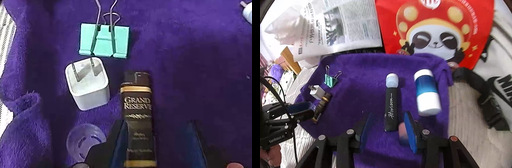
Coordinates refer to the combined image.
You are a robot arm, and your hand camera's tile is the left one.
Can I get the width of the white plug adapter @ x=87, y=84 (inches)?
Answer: 1.1 in.
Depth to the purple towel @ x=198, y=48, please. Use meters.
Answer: 0.209 m.
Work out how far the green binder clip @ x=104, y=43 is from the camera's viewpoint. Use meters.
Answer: 0.186 m.
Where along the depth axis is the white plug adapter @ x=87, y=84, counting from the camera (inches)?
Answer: 5.7 in.
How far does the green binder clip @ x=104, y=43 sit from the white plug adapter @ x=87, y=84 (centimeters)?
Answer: 5.1 cm.
